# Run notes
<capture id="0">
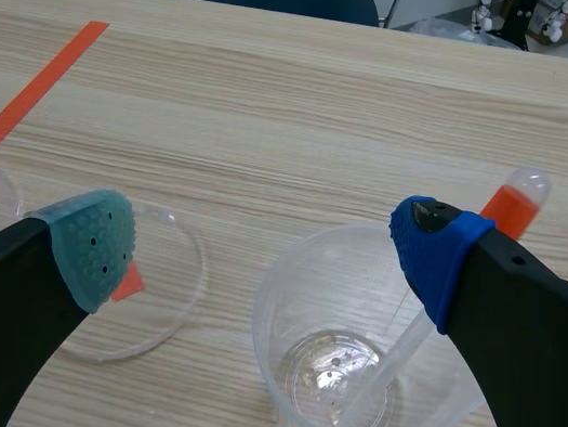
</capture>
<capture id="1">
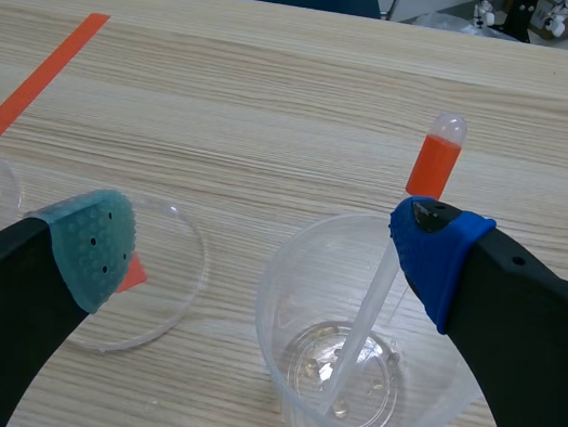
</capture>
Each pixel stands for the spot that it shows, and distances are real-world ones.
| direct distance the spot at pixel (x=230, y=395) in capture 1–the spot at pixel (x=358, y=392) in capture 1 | 6 cm |
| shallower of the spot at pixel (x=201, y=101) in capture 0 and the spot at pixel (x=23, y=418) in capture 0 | The spot at pixel (x=23, y=418) in capture 0 |
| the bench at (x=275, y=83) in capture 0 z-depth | 35 cm |
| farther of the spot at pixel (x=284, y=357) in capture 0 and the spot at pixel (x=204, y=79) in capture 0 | The spot at pixel (x=204, y=79) in capture 0 |
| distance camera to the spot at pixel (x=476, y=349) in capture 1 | 9 cm |
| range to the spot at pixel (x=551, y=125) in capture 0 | 33 cm |
